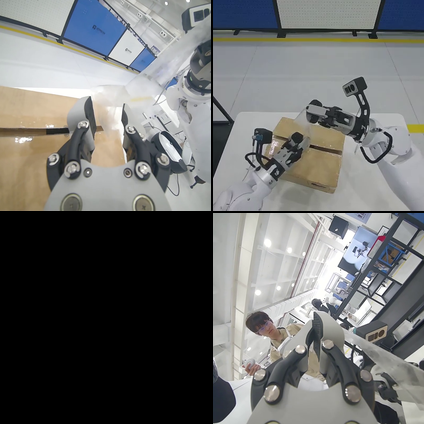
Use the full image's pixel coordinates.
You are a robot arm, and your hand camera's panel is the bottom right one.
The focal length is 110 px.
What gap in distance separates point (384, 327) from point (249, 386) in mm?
455

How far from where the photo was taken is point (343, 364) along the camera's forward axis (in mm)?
78

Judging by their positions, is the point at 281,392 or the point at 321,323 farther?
the point at 321,323

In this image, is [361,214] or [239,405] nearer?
[239,405]

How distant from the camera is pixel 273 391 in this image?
2.34 inches

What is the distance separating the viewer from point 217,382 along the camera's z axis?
1.021 feet

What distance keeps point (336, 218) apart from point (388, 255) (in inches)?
78.73

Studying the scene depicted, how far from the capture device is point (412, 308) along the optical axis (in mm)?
616

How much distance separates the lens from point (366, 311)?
201.8cm

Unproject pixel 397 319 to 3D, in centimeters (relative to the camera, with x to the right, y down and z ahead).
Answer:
(48.5, 1.6, 67.2)

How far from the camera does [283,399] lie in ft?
0.19

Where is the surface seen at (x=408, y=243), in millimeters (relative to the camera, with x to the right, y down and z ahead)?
(2668, -2212, 3052)

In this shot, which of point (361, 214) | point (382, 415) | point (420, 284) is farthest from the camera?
point (361, 214)

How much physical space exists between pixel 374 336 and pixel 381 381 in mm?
85

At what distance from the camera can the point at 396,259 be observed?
3.13m

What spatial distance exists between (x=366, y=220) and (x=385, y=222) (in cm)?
57.1

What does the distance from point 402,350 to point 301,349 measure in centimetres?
119.8

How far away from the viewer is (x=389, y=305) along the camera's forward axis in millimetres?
911

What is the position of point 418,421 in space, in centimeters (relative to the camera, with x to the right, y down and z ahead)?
(36.7, 37.4, 36.9)

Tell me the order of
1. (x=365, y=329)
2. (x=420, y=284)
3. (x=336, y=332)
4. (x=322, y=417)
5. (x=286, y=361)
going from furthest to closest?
(x=420, y=284)
(x=365, y=329)
(x=336, y=332)
(x=286, y=361)
(x=322, y=417)

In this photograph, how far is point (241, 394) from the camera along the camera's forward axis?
1.079ft
